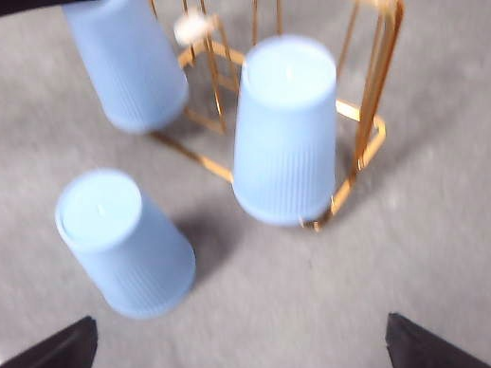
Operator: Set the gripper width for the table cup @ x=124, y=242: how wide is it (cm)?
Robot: about 6.5 cm
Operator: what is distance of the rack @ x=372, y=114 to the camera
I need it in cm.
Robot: about 30.9 cm
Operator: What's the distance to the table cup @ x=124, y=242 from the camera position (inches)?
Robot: about 10.6 in
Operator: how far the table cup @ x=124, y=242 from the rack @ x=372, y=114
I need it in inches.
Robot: about 7.7 in
